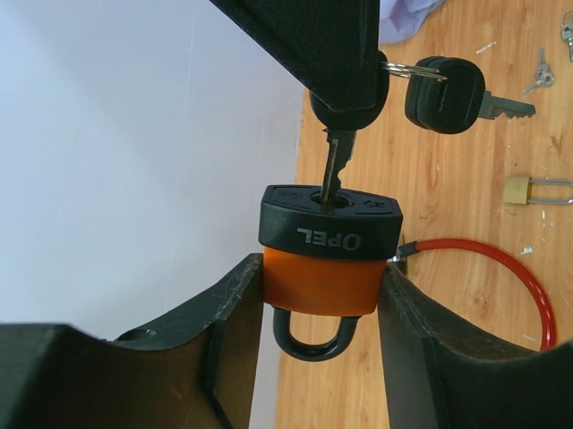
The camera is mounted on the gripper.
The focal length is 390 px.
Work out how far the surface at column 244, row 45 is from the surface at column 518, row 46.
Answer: I get 19.0 inches.
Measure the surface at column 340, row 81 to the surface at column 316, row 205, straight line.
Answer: I'd say 1.6 inches.
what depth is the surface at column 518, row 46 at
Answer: The camera is 16.5 inches from the surface at column 518, row 46.
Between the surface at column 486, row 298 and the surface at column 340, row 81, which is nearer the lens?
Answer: The surface at column 340, row 81 is closer.
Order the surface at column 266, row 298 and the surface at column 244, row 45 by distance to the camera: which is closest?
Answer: The surface at column 266, row 298, it seems.
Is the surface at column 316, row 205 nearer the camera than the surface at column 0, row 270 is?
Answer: Yep.
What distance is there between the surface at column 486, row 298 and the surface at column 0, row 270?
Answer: Looks like 25.2 inches.
